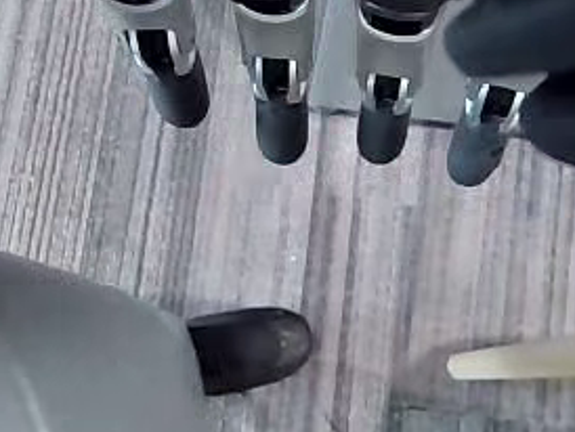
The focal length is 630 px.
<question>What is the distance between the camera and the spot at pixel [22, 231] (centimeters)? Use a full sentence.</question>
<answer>The camera is separated from the spot at pixel [22, 231] by 58.1 cm.</answer>
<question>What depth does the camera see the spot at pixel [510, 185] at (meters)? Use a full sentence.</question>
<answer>The estimated depth of the spot at pixel [510, 185] from the camera is 0.602 m.</answer>
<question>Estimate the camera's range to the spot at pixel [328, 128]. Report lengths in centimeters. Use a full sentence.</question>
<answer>The camera sees the spot at pixel [328, 128] at a depth of 61.5 cm.</answer>
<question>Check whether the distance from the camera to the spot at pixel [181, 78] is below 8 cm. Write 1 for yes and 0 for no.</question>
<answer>0</answer>
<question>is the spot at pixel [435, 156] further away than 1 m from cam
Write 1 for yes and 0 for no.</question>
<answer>0</answer>
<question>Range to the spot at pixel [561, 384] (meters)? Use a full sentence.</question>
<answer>The spot at pixel [561, 384] has a depth from the camera of 0.545 m.</answer>
